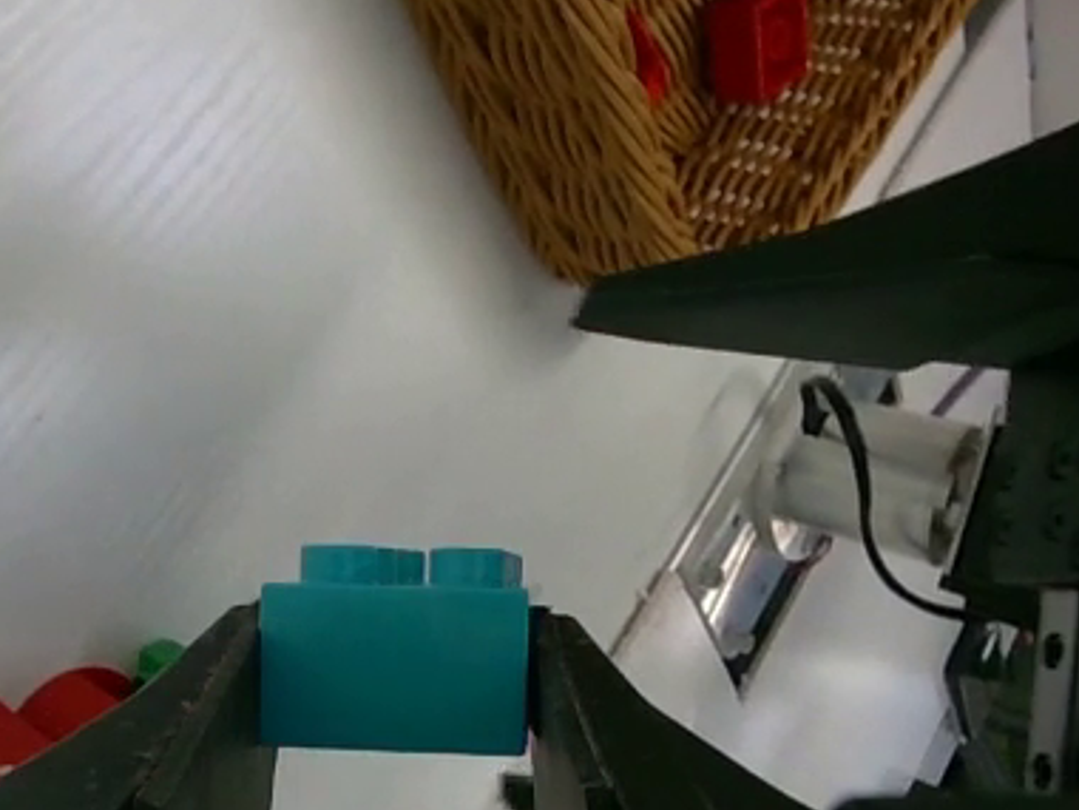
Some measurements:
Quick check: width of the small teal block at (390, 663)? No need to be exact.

0.03 metres

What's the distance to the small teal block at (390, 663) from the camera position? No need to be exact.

0.13 metres

